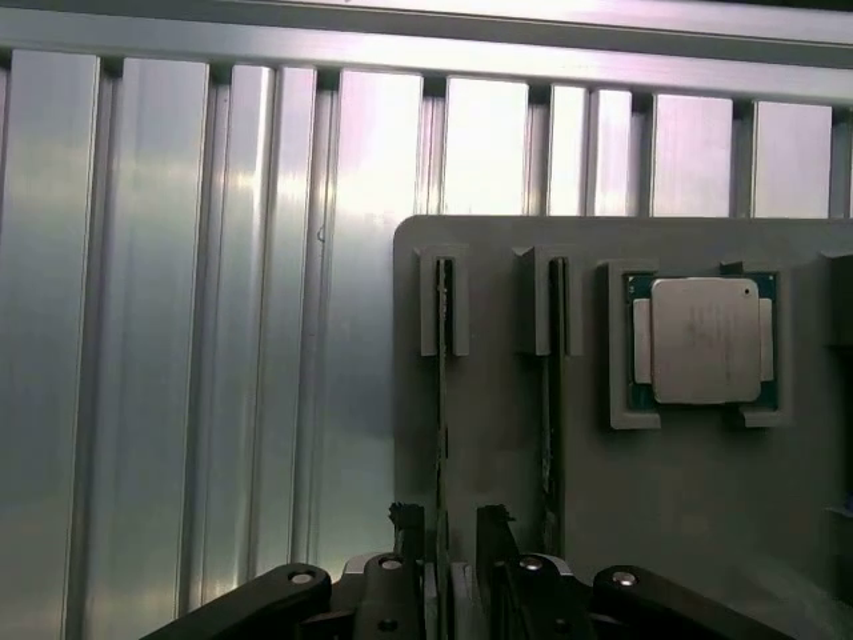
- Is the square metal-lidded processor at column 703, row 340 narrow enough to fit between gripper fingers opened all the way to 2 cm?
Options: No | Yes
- No
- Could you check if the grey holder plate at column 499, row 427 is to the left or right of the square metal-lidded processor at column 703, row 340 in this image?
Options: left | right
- left
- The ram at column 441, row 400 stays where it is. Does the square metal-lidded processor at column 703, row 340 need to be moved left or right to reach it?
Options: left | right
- left
